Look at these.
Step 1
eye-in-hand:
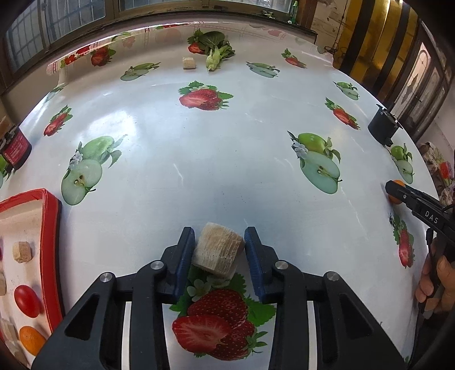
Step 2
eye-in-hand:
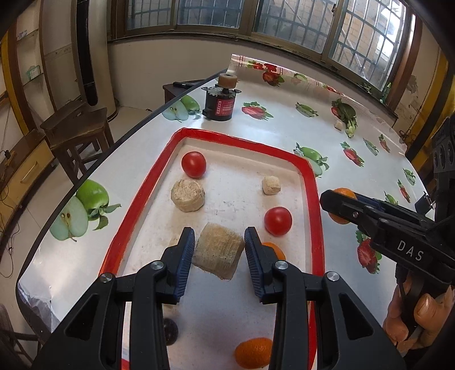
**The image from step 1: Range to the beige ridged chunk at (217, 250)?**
101 mm.

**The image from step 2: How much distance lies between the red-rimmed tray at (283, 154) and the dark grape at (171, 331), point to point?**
260 mm.

